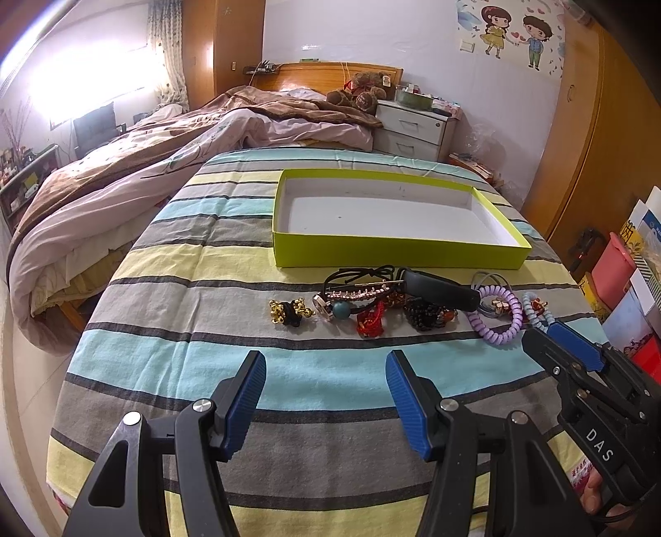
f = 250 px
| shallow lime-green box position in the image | (x=396, y=252) |
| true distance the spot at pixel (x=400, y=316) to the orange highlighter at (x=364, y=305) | not in this picture |
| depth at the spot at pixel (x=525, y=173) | 1.156 metres |
